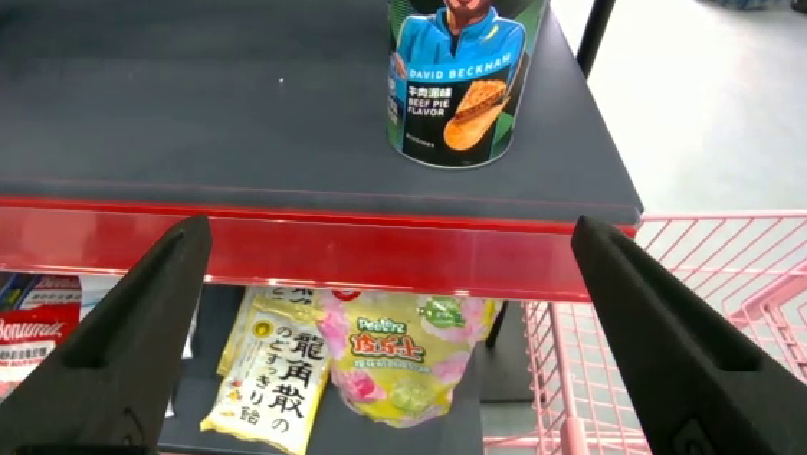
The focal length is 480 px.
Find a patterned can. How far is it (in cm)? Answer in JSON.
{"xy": [462, 28], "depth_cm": 18.5}
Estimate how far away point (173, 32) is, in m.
0.361
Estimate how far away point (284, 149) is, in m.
0.249
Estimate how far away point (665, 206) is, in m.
1.562
